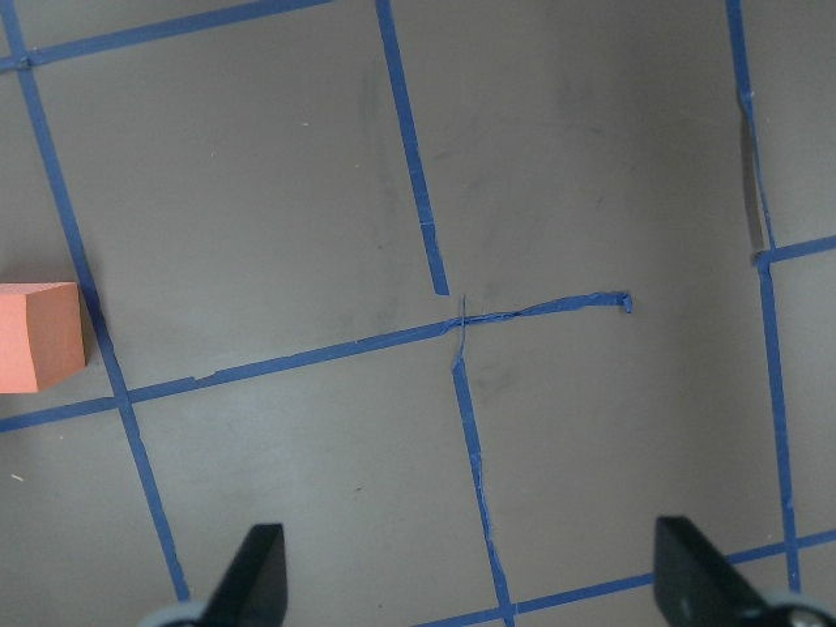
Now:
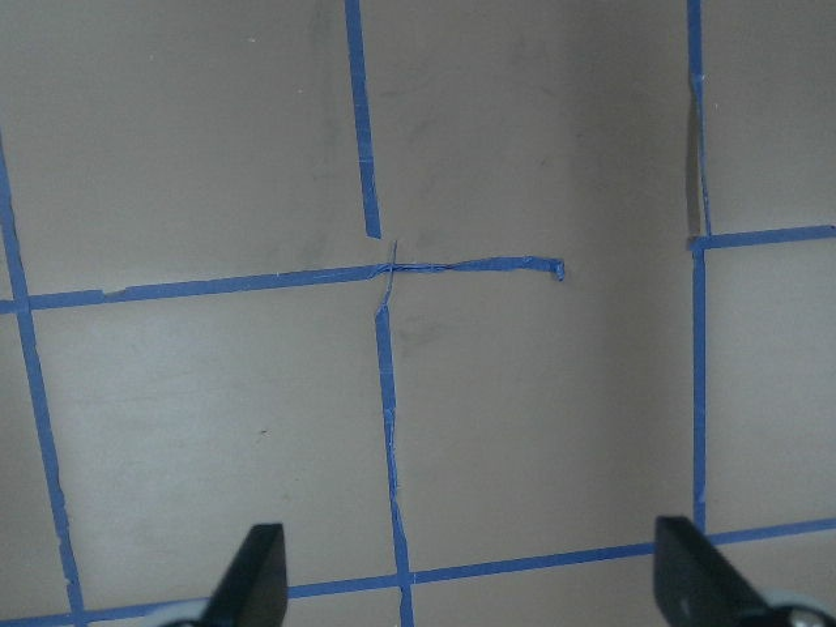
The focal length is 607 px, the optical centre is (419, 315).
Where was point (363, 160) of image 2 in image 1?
[424, 222]
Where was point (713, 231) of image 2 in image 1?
[777, 244]
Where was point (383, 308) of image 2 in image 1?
[459, 361]
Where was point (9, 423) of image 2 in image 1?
[124, 509]
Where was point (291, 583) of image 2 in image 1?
[396, 624]
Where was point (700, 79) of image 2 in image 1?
[749, 96]
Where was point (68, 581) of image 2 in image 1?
out of view
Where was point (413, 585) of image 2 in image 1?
[516, 616]
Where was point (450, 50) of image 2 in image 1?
[496, 105]
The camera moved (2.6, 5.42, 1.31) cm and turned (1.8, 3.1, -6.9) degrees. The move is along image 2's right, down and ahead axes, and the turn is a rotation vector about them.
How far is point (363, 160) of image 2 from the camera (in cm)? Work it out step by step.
In image 1: (424, 222)
Lens distortion: small
With the camera's turn undone = (424, 222) rotated by (-1.8, -3.1, 6.9) degrees = (401, 241)
Shift in y = 241 − 160 = 81 px
Pixels from centre = 241 − 315 = -74 px
Depth = (focal length × move down − pixels from centre × move ahead) / shift = (607 × 5.42 − (-74) × 1.31) / 81 = (3289.94 − (-96.94)) / 81 = 3386.88 / 81 = 41.8 cm
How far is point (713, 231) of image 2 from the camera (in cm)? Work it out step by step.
In image 1: (777, 244)
Lens distortion: small
With the camera's turn undone = (777, 244) rotated by (-1.8, -3.1, 6.9) degrees = (738, 305)
Shift in y = 305 − 231 = 74 px
Pixels from centre = 305 − 315 = -10 px
Depth = (focal length × move down − pixels from centre × move ahead) / shift = (607 × 5.42 − (-10) × 1.31) / 74 = (3289.94 − (-13.1)) / 74 = 3303.04 / 74 = 44.6 cm
